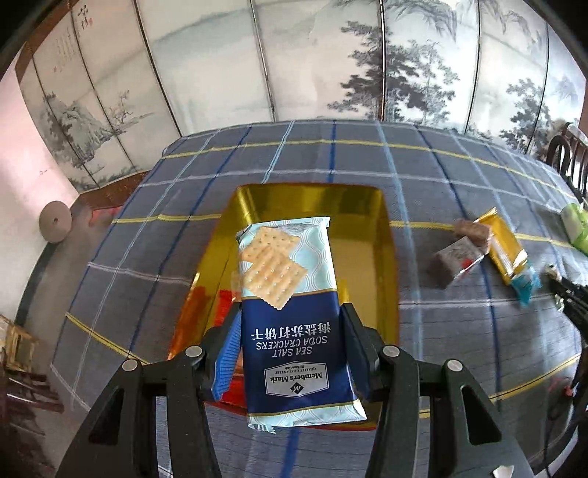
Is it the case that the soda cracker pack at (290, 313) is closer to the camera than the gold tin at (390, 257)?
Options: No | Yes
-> Yes
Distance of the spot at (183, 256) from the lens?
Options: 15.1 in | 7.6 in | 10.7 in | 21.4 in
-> 10.7 in
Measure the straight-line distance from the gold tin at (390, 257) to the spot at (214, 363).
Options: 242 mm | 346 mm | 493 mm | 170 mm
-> 170 mm
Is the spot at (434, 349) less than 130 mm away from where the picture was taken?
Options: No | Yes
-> No
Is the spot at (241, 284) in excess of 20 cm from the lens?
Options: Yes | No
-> No
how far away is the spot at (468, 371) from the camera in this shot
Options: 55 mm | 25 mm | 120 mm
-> 55 mm
